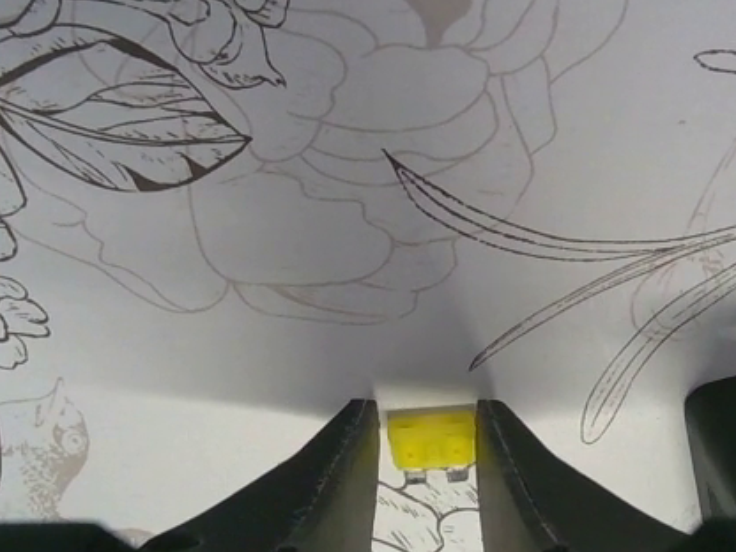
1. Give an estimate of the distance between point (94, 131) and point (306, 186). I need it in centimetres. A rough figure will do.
Roughly 4 cm
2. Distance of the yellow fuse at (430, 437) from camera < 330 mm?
Yes
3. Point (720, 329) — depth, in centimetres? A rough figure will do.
Roughly 14 cm
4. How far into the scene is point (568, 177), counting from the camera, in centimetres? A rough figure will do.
Roughly 13 cm
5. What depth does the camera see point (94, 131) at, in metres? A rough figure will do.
Roughly 0.13 m
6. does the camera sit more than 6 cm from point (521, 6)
Yes
